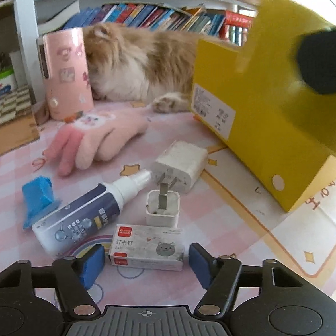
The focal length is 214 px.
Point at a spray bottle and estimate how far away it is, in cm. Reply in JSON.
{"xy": [81, 216], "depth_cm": 15.6}
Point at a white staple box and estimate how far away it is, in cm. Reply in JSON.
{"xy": [147, 247], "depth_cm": 14.7}
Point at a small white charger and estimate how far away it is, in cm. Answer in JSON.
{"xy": [163, 210], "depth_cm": 15.9}
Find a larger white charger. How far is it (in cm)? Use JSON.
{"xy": [181, 165], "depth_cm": 19.9}
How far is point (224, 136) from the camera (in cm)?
25.0
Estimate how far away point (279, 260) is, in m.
0.152
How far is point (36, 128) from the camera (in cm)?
29.0
